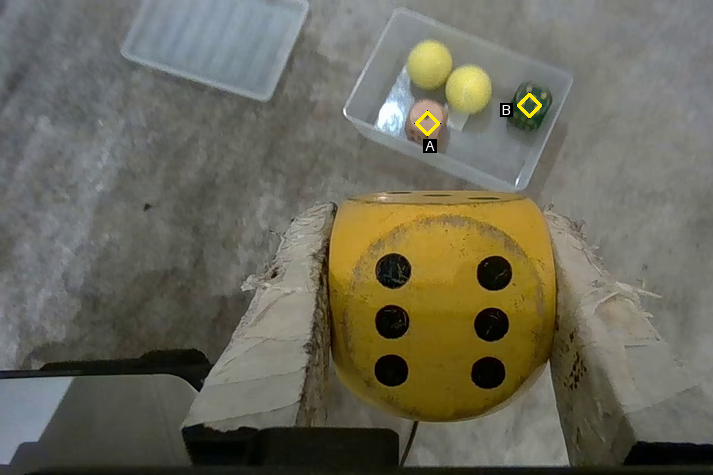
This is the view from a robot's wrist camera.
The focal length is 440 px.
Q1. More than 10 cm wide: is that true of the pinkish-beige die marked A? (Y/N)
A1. N.

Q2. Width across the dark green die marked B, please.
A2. Around 5 cm.

